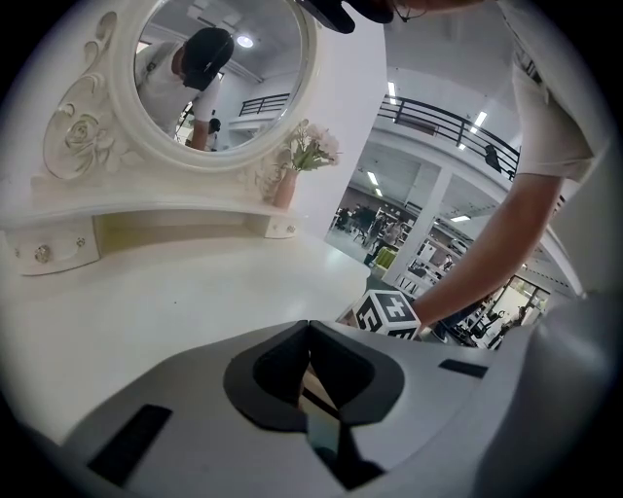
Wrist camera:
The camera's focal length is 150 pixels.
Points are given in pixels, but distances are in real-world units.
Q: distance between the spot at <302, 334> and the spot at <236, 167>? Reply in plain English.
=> Measured in 3D, the distance from the spot at <302, 334> to the spot at <236, 167> is 15.9 in.
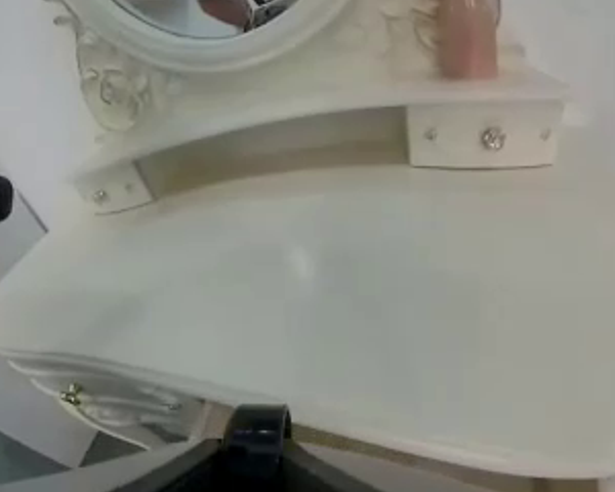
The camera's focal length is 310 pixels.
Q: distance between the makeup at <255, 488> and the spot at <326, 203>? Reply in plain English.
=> Measured in 3D, the distance from the makeup at <255, 488> to the spot at <326, 203> is 11.4 in.
